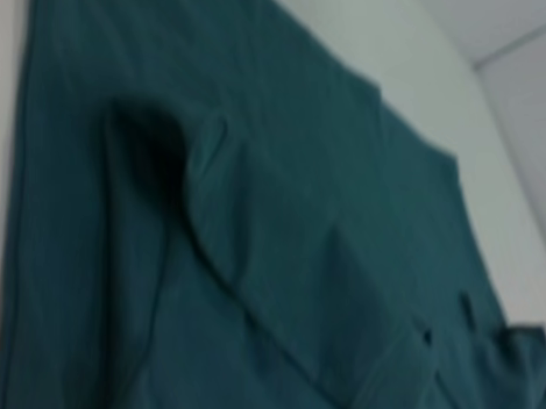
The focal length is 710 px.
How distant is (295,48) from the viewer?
1.743 ft

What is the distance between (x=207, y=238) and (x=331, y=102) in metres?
0.279

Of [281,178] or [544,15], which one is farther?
[544,15]

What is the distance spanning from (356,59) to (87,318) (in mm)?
475

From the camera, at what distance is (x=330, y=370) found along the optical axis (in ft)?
1.081

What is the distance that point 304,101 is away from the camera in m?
0.501

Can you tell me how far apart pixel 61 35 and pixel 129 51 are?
50 mm

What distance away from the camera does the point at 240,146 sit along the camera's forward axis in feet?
0.941

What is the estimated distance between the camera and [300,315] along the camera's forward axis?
32.6 centimetres

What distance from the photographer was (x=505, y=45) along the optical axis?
115.6 cm

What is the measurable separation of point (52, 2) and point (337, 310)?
7.32 inches

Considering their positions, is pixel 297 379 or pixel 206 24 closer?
pixel 297 379

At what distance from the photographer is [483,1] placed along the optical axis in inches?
42.42

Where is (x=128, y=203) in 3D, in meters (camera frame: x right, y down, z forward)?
(-0.057, 0.000, 0.277)

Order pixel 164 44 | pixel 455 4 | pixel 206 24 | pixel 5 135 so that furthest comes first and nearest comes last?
pixel 455 4
pixel 206 24
pixel 164 44
pixel 5 135

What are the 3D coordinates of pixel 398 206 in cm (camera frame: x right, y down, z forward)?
(9.8, 0.1, 56.5)

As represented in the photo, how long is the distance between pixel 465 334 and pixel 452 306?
22mm

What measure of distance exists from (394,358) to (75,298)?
165 millimetres

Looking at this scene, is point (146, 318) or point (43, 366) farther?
point (146, 318)

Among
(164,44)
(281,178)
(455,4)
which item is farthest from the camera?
(455,4)

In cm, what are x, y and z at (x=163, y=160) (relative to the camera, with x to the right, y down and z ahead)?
(-4.6, -1.8, 29.7)

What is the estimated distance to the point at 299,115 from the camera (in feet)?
1.580

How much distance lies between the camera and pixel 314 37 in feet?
1.897
